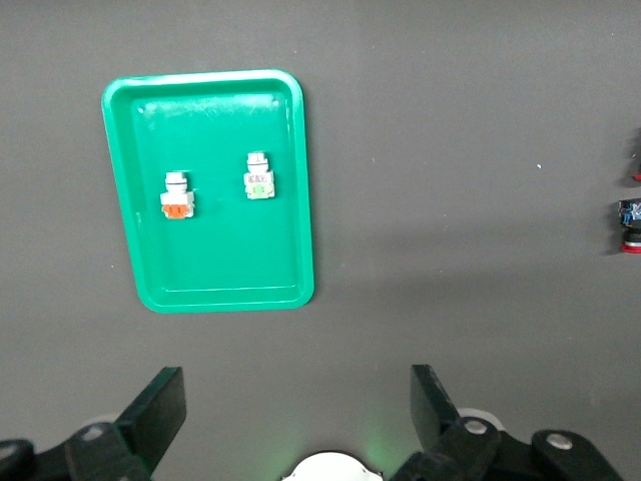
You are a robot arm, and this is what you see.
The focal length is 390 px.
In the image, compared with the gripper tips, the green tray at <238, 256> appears higher.
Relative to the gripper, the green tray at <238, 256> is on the left.
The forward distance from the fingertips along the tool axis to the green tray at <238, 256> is 0.423 meters.
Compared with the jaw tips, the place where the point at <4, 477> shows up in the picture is lower.
